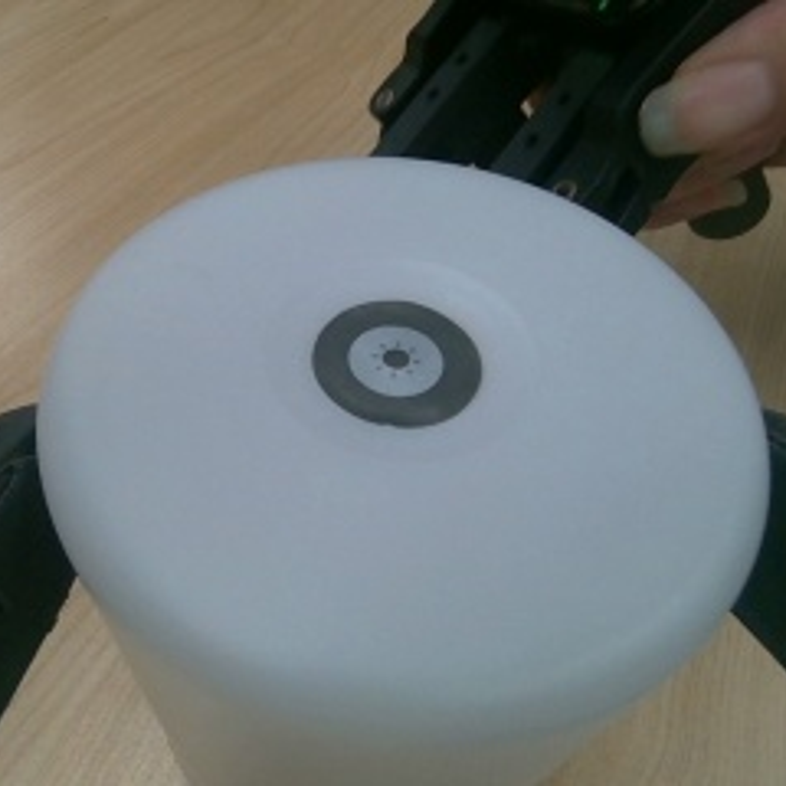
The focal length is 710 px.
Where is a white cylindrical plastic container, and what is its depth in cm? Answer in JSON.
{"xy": [404, 453], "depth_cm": 6.3}
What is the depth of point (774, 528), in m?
0.075
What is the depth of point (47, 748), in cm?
16.4
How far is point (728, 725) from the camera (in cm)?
17.1
